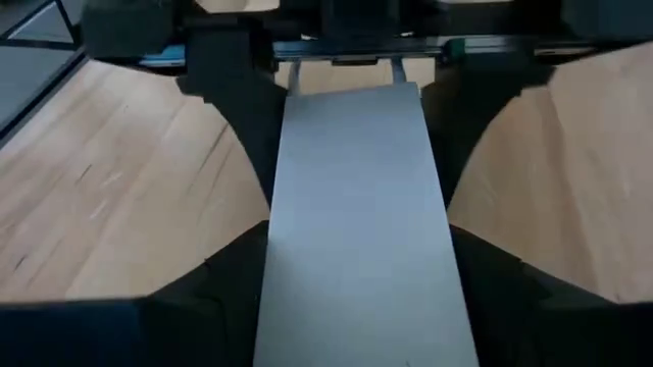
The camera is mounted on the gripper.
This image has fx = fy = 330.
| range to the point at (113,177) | 17.9 centimeters |
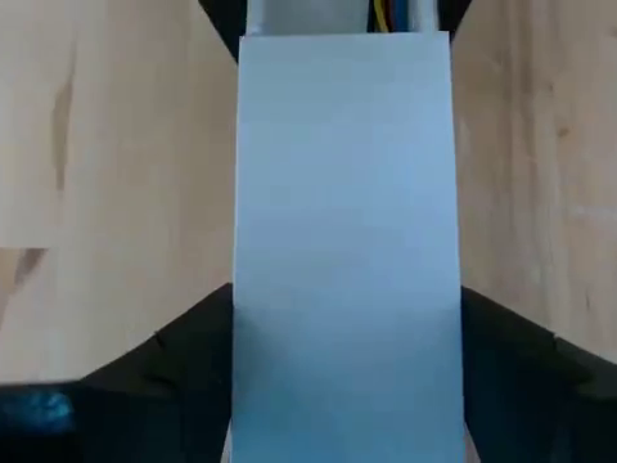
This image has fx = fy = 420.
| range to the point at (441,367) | 8.1 centimeters |
